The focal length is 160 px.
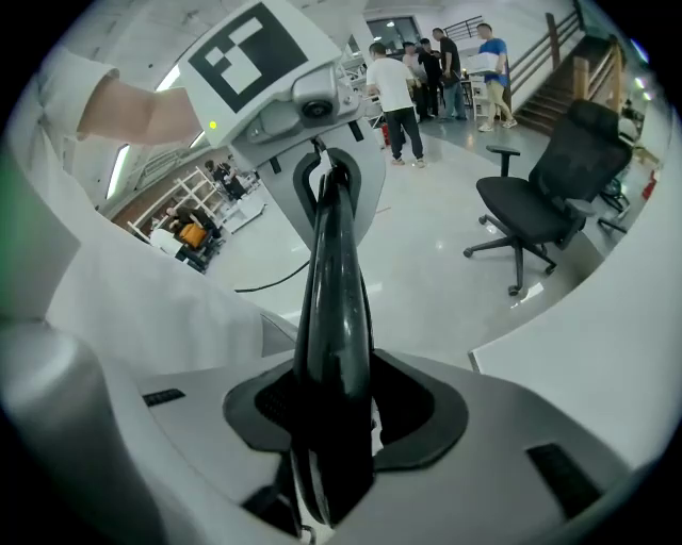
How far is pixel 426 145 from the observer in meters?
1.928

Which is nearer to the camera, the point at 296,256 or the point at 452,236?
the point at 452,236

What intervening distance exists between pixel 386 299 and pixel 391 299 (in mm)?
37

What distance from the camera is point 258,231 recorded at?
265.7 centimetres

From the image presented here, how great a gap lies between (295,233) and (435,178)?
187.0 cm

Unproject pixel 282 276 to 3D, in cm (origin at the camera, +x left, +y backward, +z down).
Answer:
(65.3, -165.5, 5.7)

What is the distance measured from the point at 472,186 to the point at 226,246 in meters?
4.346

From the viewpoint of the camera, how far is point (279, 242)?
2097mm

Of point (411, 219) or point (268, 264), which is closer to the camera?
point (411, 219)

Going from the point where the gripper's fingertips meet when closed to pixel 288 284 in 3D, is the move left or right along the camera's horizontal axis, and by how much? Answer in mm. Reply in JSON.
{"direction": "left", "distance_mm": 550}

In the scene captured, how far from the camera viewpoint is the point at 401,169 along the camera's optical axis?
1.973m

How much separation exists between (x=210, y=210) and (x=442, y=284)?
5.824 m

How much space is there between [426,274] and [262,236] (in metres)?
2.438

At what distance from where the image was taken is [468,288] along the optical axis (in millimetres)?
872

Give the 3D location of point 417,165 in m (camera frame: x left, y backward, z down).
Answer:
(-0.996, -1.851, -1.439)

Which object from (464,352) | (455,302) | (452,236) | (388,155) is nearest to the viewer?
(464,352)

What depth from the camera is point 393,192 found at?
1725 millimetres

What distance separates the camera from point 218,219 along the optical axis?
4128 millimetres

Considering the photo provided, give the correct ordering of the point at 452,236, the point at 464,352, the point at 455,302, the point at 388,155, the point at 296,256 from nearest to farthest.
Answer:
the point at 464,352 < the point at 455,302 < the point at 452,236 < the point at 296,256 < the point at 388,155

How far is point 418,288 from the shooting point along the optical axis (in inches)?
40.20

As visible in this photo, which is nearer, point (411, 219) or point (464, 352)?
point (464, 352)

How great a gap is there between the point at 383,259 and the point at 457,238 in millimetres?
617

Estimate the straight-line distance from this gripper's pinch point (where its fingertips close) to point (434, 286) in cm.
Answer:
106.6

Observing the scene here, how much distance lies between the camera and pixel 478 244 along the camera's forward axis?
3.245ft

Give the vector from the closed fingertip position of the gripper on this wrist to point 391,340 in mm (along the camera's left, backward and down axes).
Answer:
(-297, -808, 369)

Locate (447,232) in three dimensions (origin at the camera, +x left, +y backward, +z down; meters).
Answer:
(-0.836, -1.159, -0.312)

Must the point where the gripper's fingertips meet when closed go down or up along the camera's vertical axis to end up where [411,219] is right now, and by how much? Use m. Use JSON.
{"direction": "up", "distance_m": 0.525}
